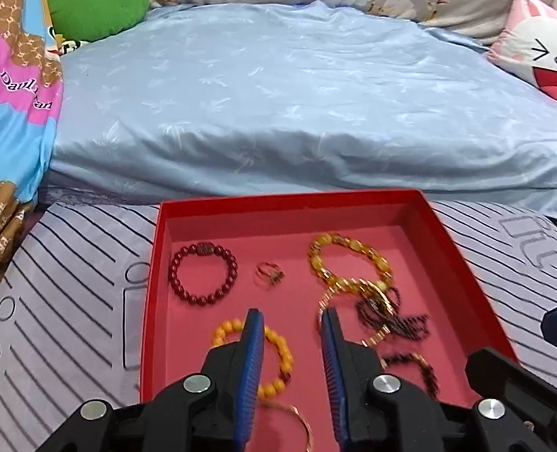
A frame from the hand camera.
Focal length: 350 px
Question: Between the spot at (276, 240) and the spot at (405, 389), which is nearer the lens?
Answer: Pretty sure it's the spot at (405, 389).

Question: Is the spot at (371, 362) less than 3.5 centimeters out from the lens? True or false?
Answer: false

Question: The spot at (411, 329) vs the spot at (155, 8): is the first one nearer the camera? True or false?
Answer: true

Question: Depth to the spot at (56, 228), please. I need it in centimetres.
Answer: Close to 31.6 centimeters.

Question: Give me the direct distance from the spot at (472, 233) to the spot at (411, 329). I need it in centimetres.
Answer: About 15.9 centimeters, straight-line.

Question: Guess how far the spot at (472, 233) is from the lens. I need it in centimetres.
Answer: I'd say 34.1 centimeters.

Question: how far between the spot at (155, 8) and the spot at (276, 240)
I need it in centimetres.
Answer: About 99.5 centimeters, straight-line.

